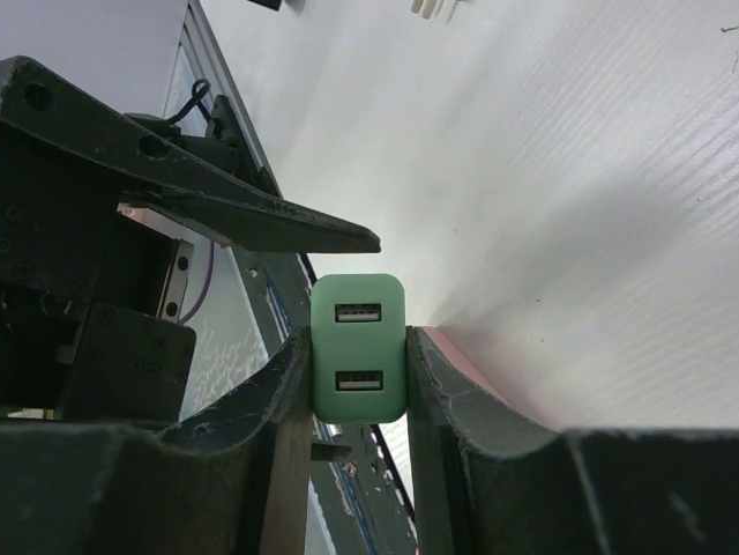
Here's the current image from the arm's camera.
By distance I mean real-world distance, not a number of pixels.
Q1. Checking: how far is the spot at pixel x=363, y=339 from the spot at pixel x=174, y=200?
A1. 8.3 cm.

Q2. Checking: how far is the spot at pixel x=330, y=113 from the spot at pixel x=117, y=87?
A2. 51.7 cm.

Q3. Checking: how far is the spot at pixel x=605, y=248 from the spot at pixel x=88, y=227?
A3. 21.1 cm.

